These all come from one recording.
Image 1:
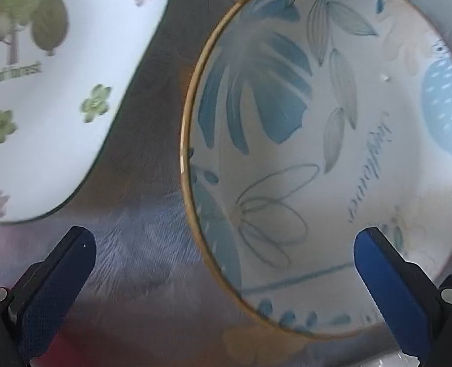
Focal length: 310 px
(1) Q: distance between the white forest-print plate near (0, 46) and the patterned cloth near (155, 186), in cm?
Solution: 11.1
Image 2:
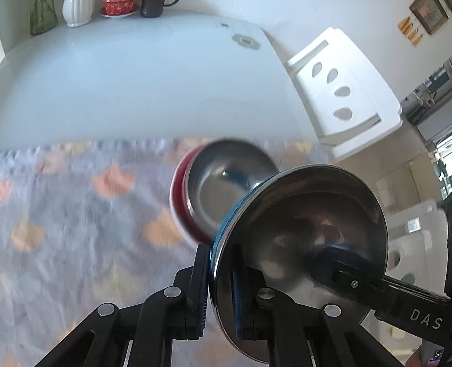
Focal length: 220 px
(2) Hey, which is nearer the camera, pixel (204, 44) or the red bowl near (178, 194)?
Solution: red bowl near (178, 194)
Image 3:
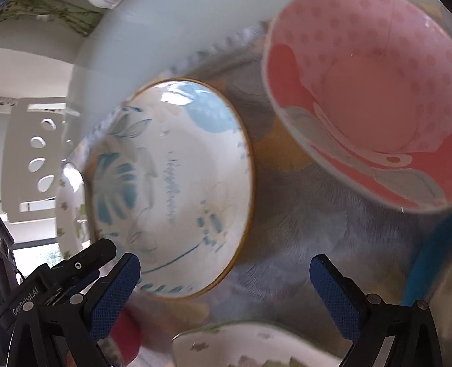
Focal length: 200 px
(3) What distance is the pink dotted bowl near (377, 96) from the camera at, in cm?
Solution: 12.9
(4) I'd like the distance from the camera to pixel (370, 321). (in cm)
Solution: 4.8
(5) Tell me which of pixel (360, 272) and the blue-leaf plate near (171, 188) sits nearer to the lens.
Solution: pixel (360, 272)
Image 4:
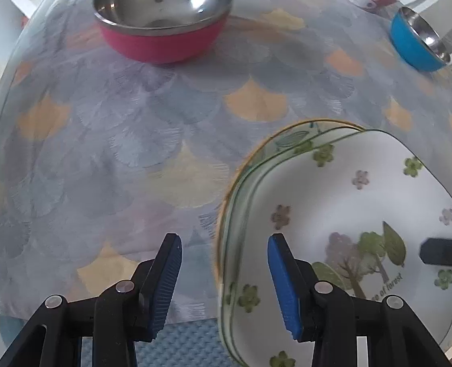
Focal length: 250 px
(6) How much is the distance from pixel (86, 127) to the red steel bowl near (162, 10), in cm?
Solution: 13.4
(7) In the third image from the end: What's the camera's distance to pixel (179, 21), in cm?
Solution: 45.8
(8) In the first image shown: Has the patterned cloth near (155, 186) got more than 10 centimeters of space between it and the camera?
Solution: Yes.
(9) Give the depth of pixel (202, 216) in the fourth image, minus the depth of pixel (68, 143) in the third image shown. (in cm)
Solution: -27.5
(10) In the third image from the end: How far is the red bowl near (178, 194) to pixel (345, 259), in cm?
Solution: 15.1
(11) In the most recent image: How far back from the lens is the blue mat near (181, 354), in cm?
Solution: 13.9
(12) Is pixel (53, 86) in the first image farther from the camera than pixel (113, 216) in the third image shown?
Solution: No.
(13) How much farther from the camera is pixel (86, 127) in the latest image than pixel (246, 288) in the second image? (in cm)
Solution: 8.9
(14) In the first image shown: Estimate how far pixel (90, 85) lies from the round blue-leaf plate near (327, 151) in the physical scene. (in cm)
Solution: 12.5
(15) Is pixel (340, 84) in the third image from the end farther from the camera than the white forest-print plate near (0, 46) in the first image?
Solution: Yes.
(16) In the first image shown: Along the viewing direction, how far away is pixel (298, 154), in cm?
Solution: 15.9
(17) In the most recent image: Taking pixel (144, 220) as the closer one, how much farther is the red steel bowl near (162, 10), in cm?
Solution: 3.0
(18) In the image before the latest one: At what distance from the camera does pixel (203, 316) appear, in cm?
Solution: 19.1
